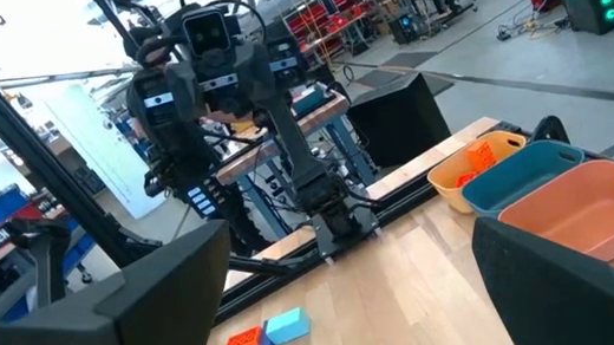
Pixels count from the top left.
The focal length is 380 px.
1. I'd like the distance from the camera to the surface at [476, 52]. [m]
4.230 m
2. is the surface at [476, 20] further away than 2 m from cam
yes
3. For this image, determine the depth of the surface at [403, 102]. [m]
2.520 m
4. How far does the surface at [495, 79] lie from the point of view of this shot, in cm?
329.6 cm
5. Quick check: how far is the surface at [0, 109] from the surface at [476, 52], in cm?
453.1 cm
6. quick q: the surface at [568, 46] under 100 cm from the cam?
no
